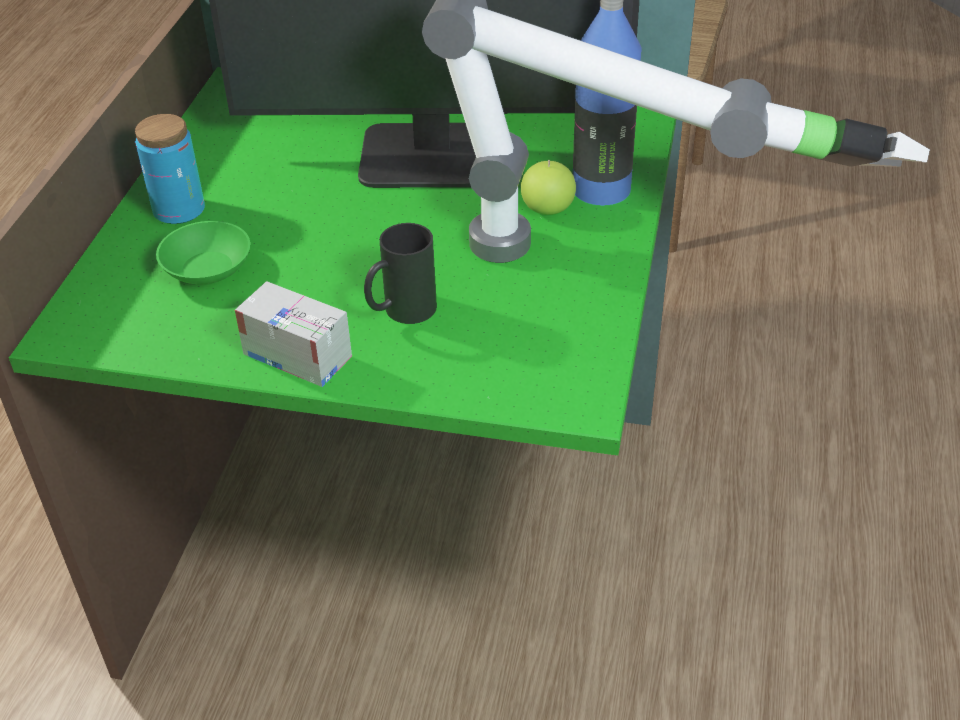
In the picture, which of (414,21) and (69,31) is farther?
(69,31)

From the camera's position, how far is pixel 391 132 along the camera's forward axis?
196.9cm

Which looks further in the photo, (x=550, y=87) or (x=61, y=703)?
(x=61, y=703)

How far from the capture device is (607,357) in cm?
158.7

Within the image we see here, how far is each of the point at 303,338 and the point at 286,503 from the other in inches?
36.92

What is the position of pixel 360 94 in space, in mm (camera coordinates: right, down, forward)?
(-179, -397, 1856)

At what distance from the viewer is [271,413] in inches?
101.09

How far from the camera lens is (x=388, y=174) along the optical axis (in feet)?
6.177

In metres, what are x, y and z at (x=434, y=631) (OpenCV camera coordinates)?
(-0.079, 0.474, 2.164)

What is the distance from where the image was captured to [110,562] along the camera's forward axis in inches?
78.92

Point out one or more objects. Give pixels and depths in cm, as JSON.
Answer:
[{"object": "mug", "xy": [405, 274], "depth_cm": 158.6}, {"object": "box", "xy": [294, 333], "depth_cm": 151.8}]

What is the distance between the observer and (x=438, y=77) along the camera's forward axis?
72.20 inches

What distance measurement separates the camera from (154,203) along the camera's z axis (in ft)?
5.890

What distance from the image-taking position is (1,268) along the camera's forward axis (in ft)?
5.196

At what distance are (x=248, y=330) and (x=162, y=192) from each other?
33.2cm

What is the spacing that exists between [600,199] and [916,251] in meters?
1.390

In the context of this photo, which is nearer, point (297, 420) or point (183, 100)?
point (183, 100)

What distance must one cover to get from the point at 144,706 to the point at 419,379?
0.889m
